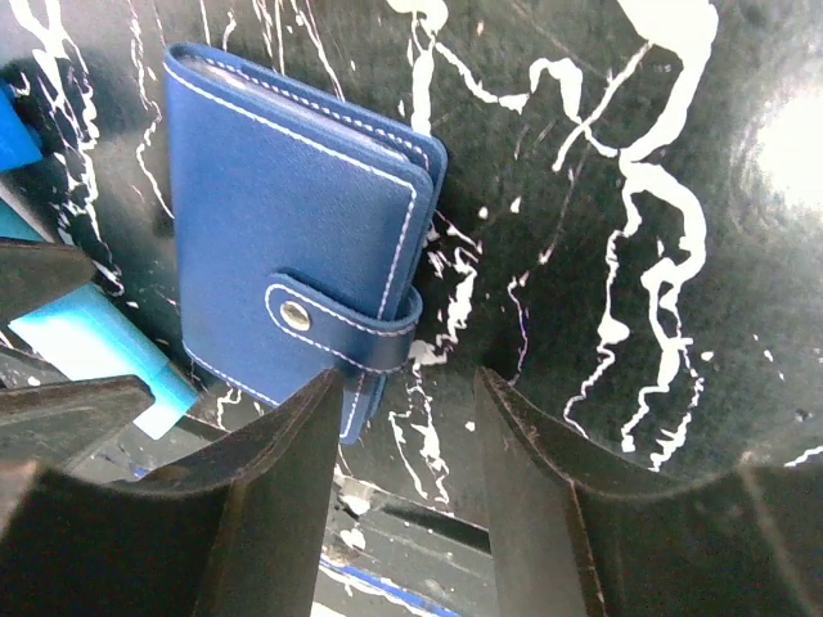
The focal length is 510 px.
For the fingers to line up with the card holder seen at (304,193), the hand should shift 2.4 cm left.
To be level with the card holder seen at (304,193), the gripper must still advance 1.7 cm.
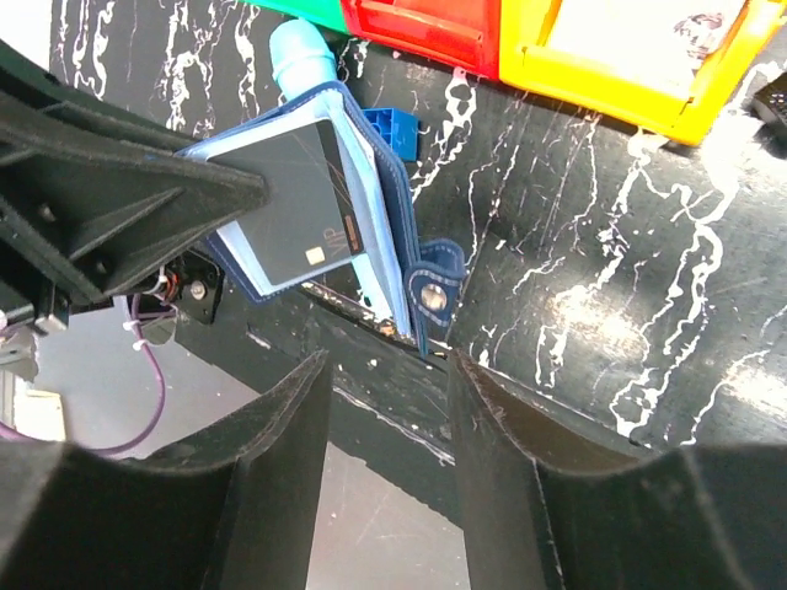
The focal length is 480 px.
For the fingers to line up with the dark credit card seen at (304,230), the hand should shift 4.2 cm left.
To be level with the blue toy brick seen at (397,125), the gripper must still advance 22.5 cm.
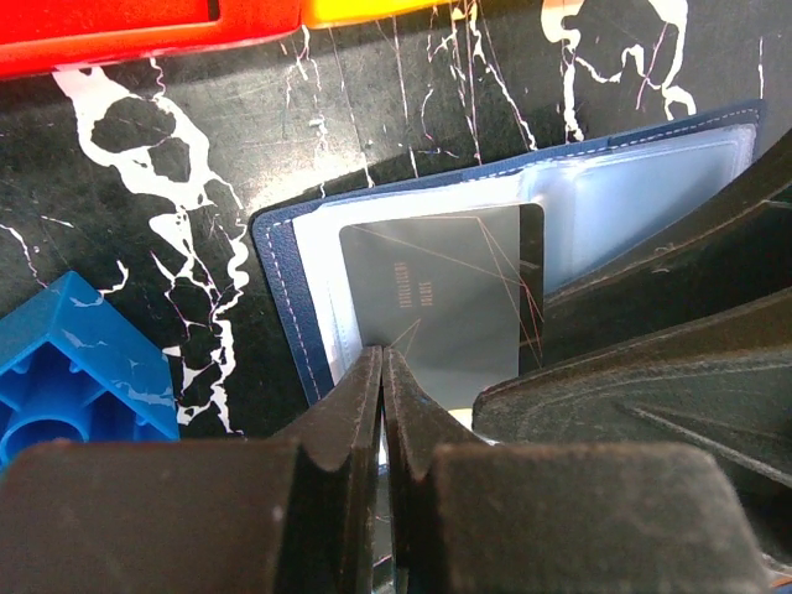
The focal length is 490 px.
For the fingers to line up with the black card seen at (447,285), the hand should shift 2.0 cm right.
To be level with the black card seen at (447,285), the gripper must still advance 1.6 cm.
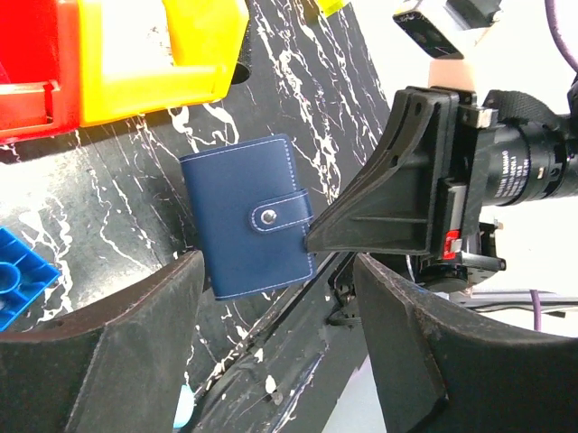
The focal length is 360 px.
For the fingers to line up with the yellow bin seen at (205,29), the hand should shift 5.5 cm left.
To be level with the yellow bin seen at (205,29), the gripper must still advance 18.9 cm.
